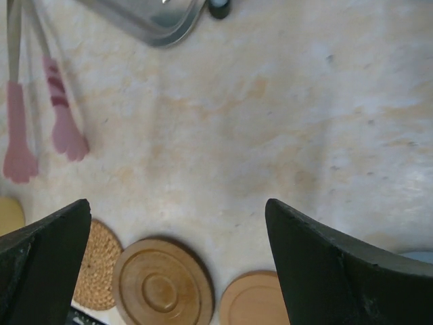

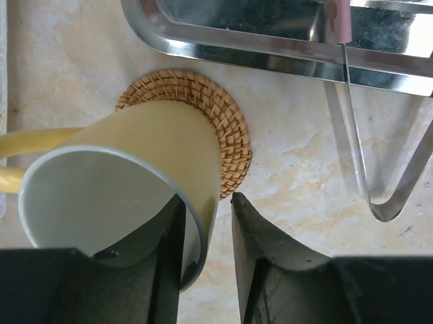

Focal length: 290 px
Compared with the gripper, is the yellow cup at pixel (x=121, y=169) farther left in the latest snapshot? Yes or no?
yes
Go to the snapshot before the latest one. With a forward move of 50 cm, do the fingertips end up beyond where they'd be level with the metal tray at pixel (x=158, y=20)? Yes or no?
yes
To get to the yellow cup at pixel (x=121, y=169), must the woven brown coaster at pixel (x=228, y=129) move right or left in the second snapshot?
left
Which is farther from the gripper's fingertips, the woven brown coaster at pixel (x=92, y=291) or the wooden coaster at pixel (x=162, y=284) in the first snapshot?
the woven brown coaster
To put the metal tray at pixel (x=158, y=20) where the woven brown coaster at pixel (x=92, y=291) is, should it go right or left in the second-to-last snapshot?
left
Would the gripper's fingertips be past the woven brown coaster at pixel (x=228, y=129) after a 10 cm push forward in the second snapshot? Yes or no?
yes
